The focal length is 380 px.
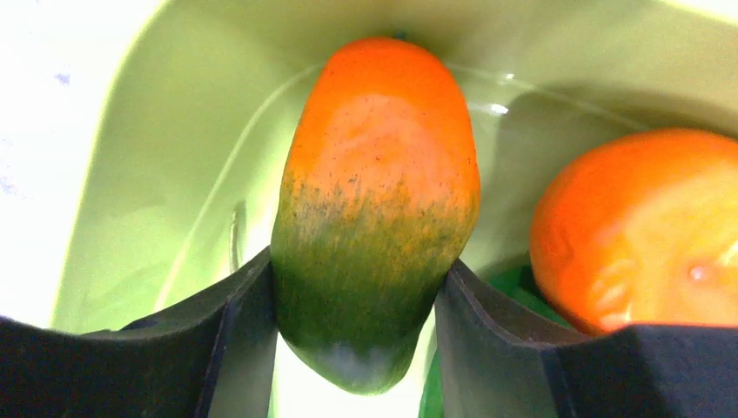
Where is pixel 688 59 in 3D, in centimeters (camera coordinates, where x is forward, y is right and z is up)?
(8.5, 7.1, 3.4)

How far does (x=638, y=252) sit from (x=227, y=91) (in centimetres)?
12.1

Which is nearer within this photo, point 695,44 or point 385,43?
point 695,44

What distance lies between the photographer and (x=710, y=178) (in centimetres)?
9.9

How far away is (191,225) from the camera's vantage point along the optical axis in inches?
5.26

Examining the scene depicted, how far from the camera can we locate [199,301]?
0.088 metres

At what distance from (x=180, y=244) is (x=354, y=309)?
70 mm

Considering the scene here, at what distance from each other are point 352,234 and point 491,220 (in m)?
0.079

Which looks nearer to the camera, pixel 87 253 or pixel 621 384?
pixel 621 384

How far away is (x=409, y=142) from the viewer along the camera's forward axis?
0.097 metres

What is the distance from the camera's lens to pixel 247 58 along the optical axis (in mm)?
102

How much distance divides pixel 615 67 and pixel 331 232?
8.6 cm

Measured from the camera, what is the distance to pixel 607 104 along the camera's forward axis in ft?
0.412

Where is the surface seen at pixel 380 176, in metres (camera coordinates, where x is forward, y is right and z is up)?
(0.097, 0.001, 0.008)

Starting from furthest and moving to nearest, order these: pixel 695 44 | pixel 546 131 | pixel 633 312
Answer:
pixel 546 131 → pixel 633 312 → pixel 695 44

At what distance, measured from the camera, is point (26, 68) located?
0.154 m

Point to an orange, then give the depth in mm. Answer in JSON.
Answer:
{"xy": [636, 226], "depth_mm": 102}

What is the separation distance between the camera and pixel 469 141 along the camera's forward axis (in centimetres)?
10.7

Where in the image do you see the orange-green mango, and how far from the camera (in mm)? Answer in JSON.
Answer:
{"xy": [379, 174], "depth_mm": 97}
